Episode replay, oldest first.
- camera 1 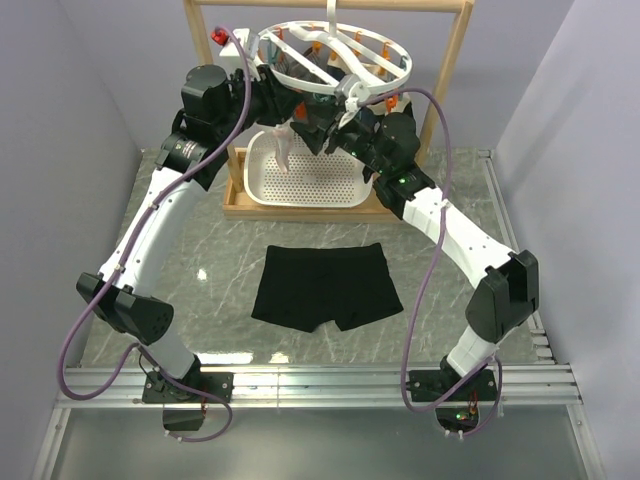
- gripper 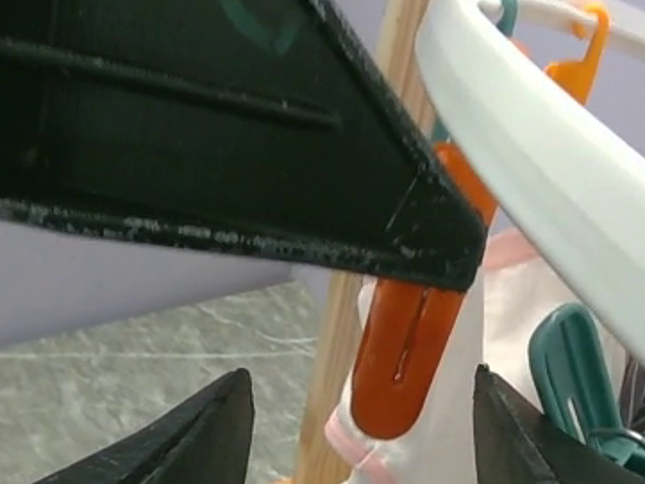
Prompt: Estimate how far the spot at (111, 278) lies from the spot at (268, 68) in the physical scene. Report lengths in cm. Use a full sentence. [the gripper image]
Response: The segment joining the spot at (268, 68) and the spot at (111, 278) has a length of 70.6cm.

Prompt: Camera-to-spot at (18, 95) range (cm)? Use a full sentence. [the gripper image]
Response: From where the picture was taken, the spot at (18, 95) is about 10.3cm away.

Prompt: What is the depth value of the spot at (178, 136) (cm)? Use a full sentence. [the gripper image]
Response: Seen from the camera, the spot at (178, 136) lies at a depth of 11.2cm.

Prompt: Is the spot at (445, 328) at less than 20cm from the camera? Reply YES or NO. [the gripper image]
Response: YES

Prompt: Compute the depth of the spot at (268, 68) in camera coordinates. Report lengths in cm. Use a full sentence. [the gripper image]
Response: The spot at (268, 68) is at a depth of 11.1cm.

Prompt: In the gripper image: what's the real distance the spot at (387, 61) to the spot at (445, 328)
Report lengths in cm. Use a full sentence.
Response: A straight line from the spot at (387, 61) to the spot at (445, 328) would be 25.3cm long.

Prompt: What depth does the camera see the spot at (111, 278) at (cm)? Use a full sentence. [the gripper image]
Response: The distance from the camera to the spot at (111, 278) is 77.9cm.

